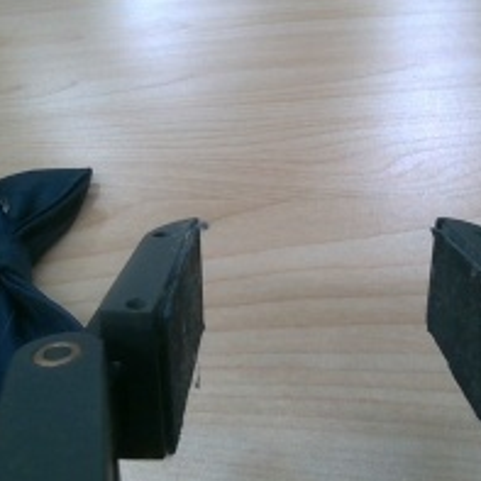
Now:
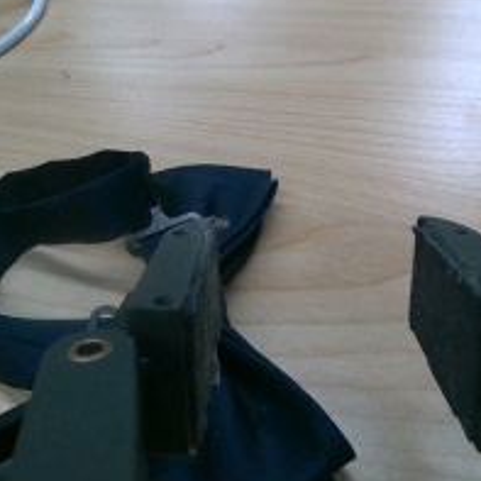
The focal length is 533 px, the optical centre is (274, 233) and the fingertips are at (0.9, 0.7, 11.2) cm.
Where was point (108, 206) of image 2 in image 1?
out of view
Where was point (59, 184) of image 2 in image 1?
out of view
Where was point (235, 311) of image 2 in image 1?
[42, 275]
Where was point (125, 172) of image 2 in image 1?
out of view
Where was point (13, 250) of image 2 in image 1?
out of view
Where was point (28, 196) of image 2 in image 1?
out of view
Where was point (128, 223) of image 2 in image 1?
out of view
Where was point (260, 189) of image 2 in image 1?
[70, 181]
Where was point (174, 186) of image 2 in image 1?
[1, 186]
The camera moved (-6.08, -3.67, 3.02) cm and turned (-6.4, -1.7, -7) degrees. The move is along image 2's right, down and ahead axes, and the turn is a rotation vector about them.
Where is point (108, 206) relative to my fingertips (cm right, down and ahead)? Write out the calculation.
In image 1: out of view, so can't triangulate
Depth by eye ≈ 14.2 cm
Right of the camera = (x − centre x) × depth ÷ focal length = (108 − 274) × 14.2 ÷ 533 = -4.4 cm
Down from the camera = (y − centre y) × depth ÷ focal length = (206 − 233) × 14.2 ÷ 533 = -0.7 cm
Offset = (right, down, depth) − fingertips = (-4.4, -0.7, 14.2) − (0.9, 0.7, 11.2) = (-5.3, -1.4, 3.0) cm
Between the fingers? no
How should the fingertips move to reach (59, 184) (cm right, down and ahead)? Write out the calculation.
In image 1: out of view, so can't triangulate
Depth by eye ≈ 15.0 cm
Right of the camera = (x − centre x) × depth ÷ focal length = (59 − 274) × 15.0 ÷ 533 = -6.1 cm
Down from the camera = (y − centre y) × depth ÷ focal length = (184 − 233) × 15.0 ÷ 533 = -1.4 cm
Offset = (right, down, depth) − fingertips = (-6.1, -1.4, 15.0) − (0.9, 0.7, 11.2) = (-7.0, -2.1, 3.8) cm
Between the fingers? no
